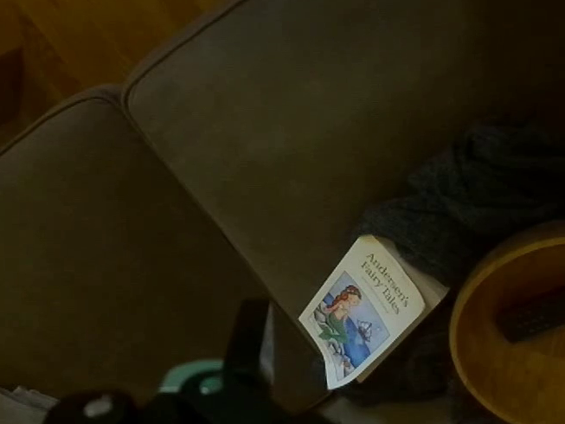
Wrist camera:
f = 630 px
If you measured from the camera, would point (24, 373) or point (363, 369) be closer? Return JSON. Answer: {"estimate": "point (363, 369)"}
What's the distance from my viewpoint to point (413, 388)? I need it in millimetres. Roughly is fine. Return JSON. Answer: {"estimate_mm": 855}
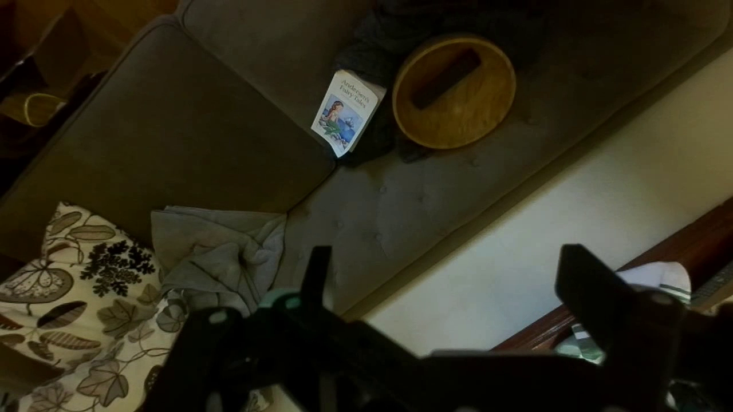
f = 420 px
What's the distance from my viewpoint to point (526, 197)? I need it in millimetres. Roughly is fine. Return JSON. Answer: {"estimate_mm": 1097}
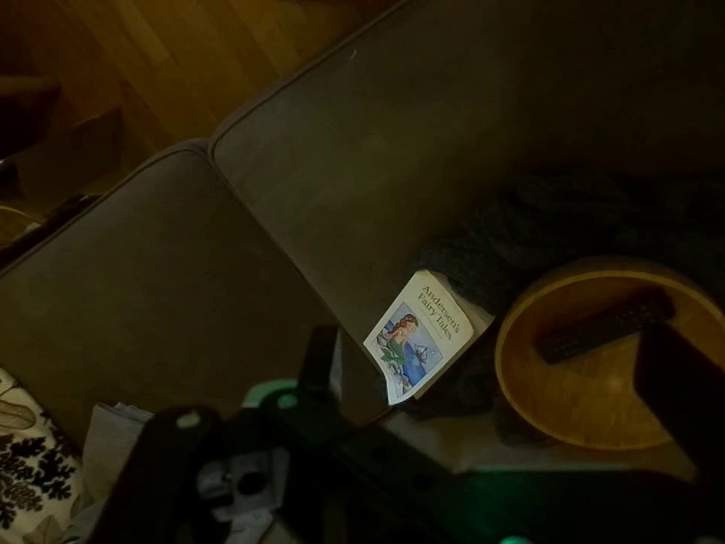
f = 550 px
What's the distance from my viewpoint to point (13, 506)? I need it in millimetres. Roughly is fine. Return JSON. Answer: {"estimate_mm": 947}
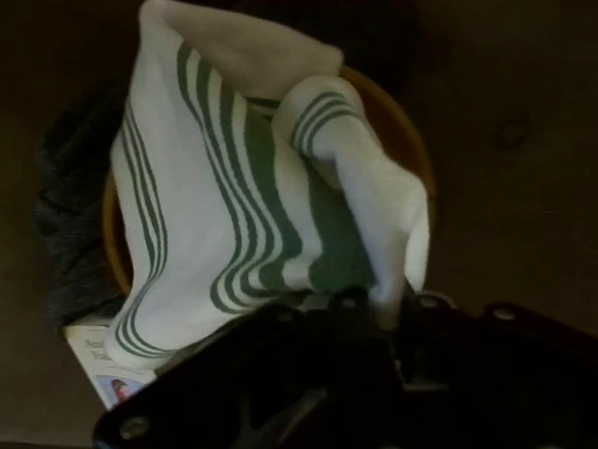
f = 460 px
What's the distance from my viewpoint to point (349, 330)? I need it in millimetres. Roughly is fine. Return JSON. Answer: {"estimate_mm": 110}
